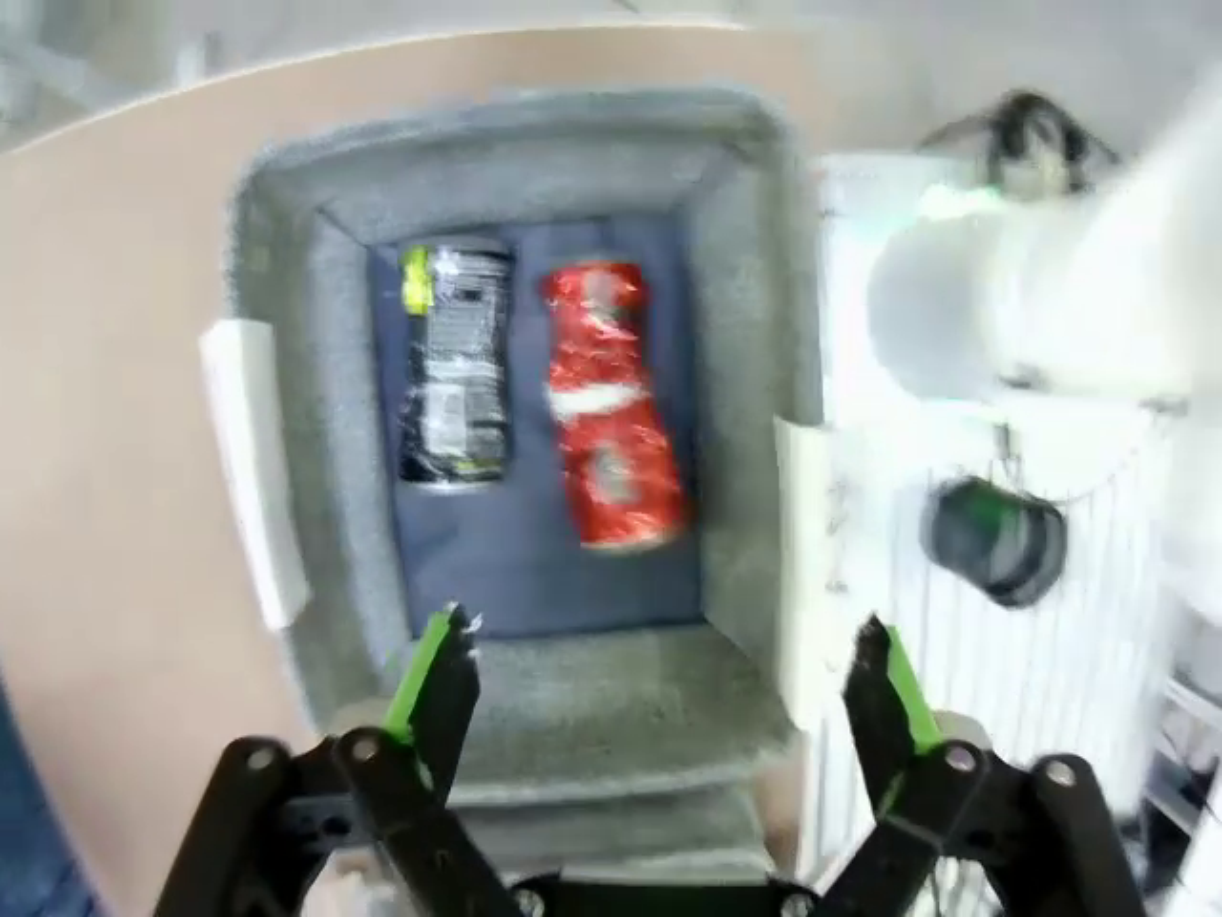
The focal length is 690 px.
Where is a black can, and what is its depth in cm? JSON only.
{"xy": [453, 365], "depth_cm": 29.7}
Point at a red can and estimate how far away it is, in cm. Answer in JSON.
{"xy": [611, 405], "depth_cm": 30.1}
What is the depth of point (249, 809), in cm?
8.0
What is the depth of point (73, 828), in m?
0.390
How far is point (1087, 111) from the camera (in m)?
0.932
